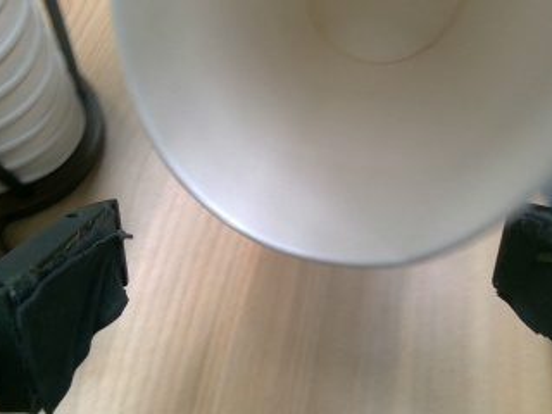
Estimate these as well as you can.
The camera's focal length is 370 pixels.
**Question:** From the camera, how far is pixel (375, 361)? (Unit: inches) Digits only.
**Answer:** 7.4

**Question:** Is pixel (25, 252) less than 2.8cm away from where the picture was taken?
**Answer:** No

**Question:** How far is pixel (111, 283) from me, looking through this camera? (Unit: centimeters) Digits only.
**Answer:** 8.1

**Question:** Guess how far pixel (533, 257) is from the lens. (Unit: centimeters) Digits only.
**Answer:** 7.2

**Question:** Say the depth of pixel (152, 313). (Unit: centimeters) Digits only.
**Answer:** 18.1

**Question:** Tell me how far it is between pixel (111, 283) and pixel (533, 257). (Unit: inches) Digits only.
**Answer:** 3.4

